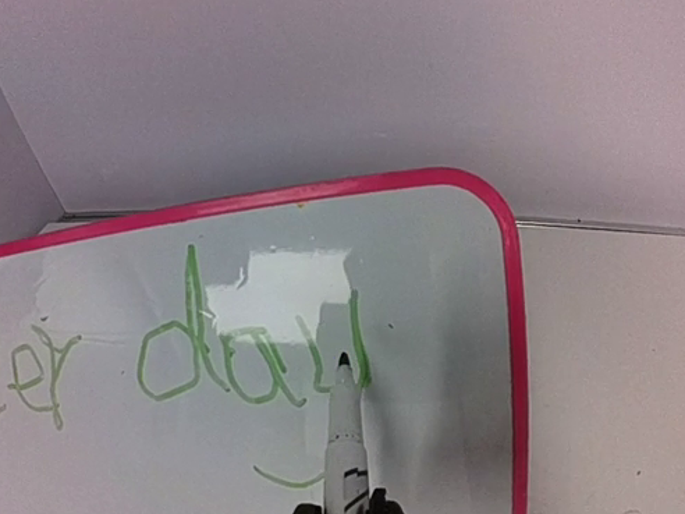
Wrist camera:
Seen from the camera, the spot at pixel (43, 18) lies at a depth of 52.4 cm.
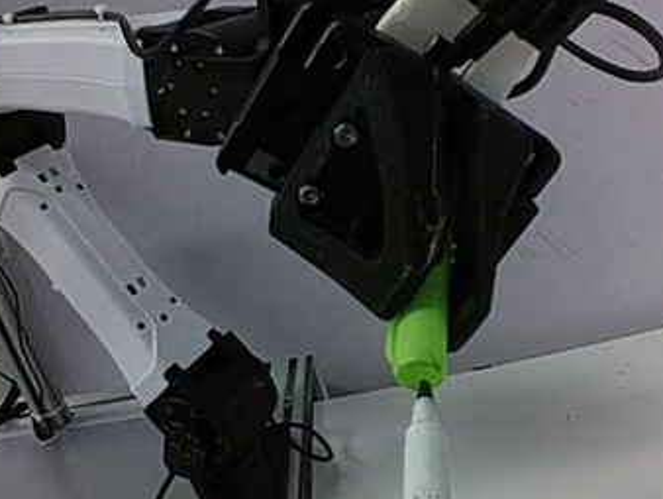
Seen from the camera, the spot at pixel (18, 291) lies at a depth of 67.4 cm.
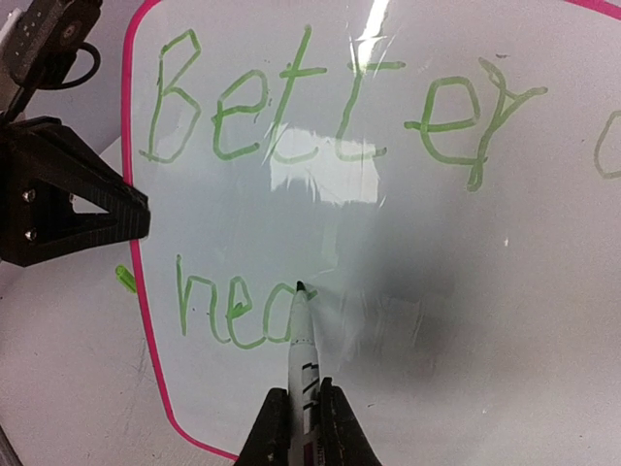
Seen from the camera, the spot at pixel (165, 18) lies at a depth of 12.1 cm.
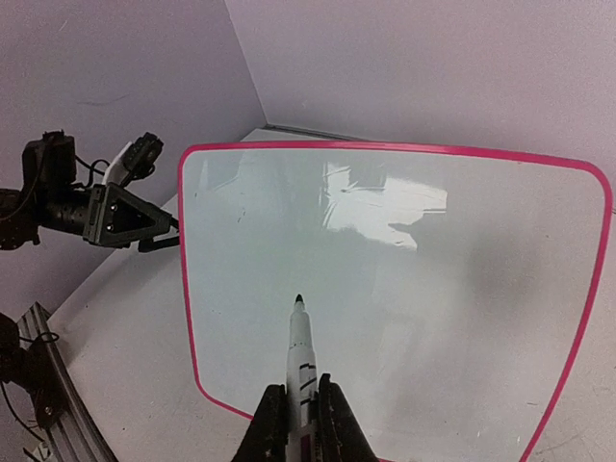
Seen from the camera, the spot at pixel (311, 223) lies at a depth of 24.6 cm.
